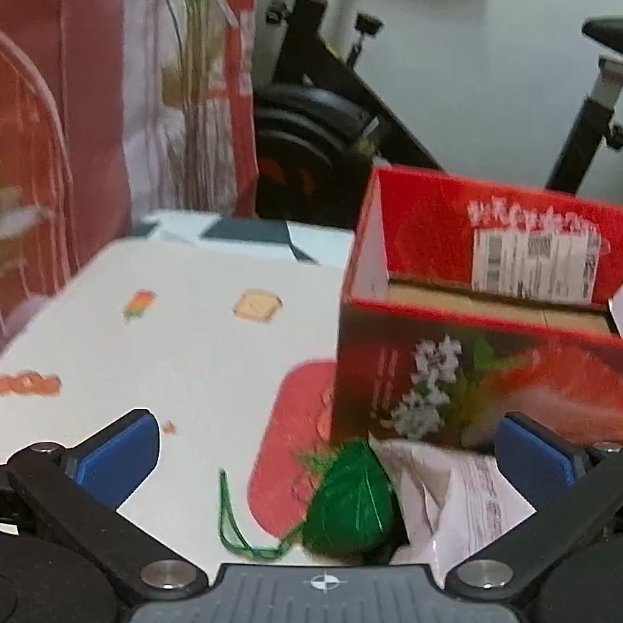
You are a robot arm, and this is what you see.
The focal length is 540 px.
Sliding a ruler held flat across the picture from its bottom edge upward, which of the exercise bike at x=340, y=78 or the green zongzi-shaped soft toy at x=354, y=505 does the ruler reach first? the green zongzi-shaped soft toy
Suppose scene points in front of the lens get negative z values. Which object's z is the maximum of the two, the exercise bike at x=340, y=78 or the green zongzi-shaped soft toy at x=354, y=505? the green zongzi-shaped soft toy
